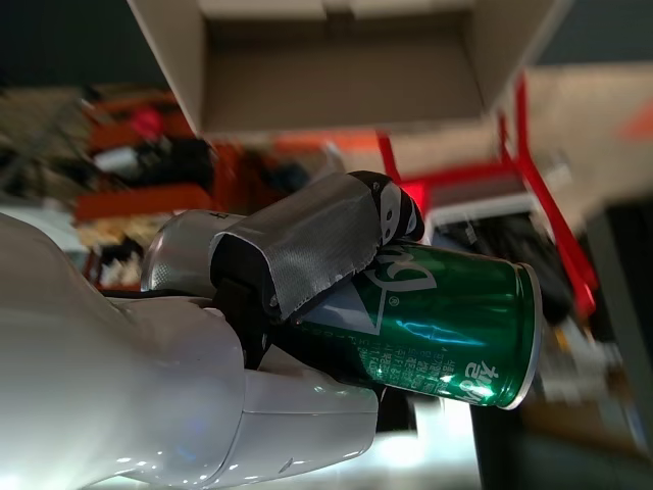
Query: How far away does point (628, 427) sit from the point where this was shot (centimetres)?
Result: 237.8 centimetres
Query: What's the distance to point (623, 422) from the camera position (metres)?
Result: 2.414 metres
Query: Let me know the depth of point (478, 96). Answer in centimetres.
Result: 30.3 centimetres
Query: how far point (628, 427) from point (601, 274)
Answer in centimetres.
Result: 103.1 centimetres
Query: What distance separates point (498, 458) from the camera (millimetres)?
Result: 3255 millimetres
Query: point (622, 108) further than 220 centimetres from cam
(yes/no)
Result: No
